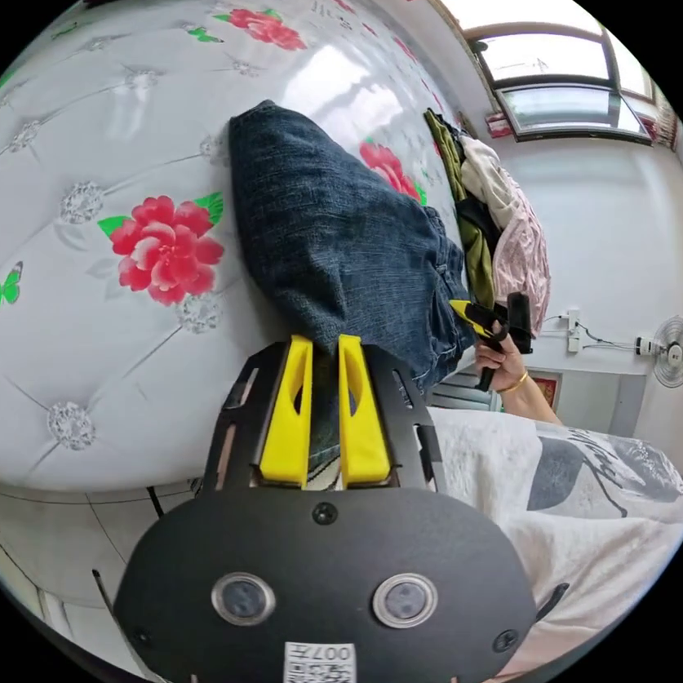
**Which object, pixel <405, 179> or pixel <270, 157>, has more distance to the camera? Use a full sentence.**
For pixel <405, 179> versus pixel <270, 157>, the deeper object is pixel <405, 179>.

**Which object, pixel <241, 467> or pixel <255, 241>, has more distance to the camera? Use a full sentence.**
For pixel <241, 467> versus pixel <255, 241>, the deeper object is pixel <255, 241>.

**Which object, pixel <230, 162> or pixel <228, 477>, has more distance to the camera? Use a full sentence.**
For pixel <230, 162> versus pixel <228, 477>, the deeper object is pixel <230, 162>.

